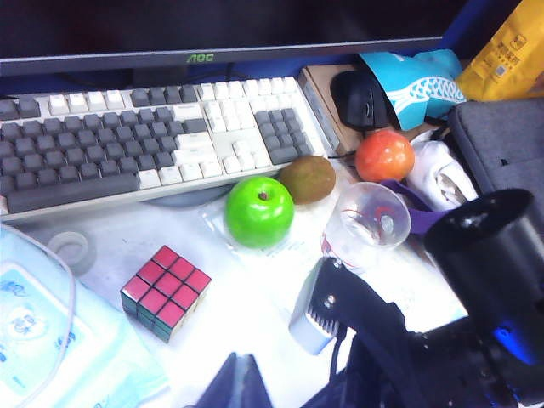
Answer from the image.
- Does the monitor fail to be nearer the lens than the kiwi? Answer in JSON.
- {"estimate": "no"}
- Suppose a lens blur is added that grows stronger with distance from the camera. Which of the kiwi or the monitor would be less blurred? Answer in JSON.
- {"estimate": "the monitor"}
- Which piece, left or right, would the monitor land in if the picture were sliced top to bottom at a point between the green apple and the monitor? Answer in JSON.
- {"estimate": "left"}
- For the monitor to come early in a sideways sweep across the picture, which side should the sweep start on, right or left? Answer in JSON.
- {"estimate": "left"}
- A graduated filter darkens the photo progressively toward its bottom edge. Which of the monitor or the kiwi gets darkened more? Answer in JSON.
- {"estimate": "the kiwi"}
